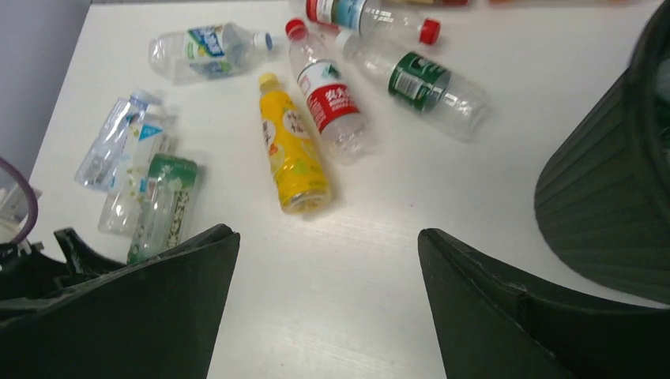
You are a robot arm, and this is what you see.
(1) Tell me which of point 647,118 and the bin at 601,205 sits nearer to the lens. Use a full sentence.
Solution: Comparing how far point 647,118 and the bin at 601,205 are from the camera, the nearer is point 647,118.
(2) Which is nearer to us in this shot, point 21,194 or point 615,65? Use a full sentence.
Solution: Depth-wise, of point 21,194 and point 615,65, the nearer is point 21,194.
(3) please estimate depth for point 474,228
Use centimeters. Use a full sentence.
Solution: From the viewpoint of this photo, point 474,228 is 42.5 centimetres away.
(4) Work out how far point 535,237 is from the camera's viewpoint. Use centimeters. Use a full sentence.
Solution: Point 535,237 is at a depth of 40.5 centimetres.
